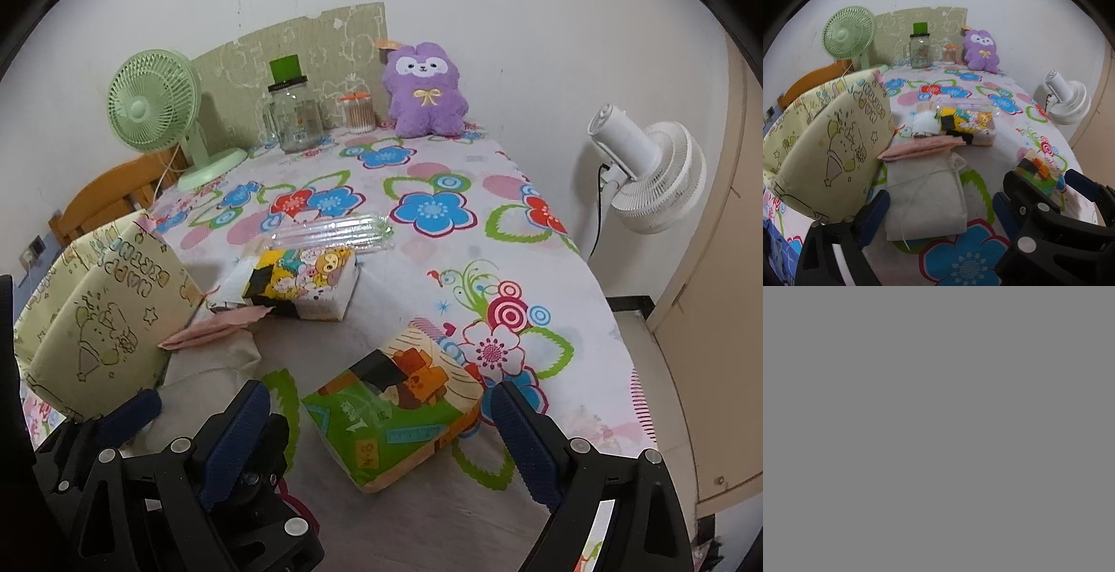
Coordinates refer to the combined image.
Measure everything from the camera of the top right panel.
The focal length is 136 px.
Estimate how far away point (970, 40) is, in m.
0.372
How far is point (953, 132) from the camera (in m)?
0.162
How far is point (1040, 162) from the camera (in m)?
0.129
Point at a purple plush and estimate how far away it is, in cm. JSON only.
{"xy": [980, 51], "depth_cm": 37.3}
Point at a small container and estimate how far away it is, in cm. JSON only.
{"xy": [949, 52], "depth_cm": 42.1}
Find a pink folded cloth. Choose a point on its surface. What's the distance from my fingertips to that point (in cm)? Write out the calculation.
Where the fingertips would meet: pixel (940, 189), depth ≈ 13.1 cm
Pink folded cloth: pixel (921, 147), depth ≈ 13.8 cm
Ahead = object depth - fingertip depth = 13.8 - 13.1 = 0.7 cm
Right of the fingertips ≈ -1.9 cm
Down from the fingertips ≈ -4.1 cm
Straight-line distance = sqrt(ahead^2 + right^2 + down^2) = sqrt(0.7^2 + (-1.9)^2 + (-4.1)^2) = 4.6 cm
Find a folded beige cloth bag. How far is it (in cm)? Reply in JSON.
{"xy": [926, 198], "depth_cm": 10.9}
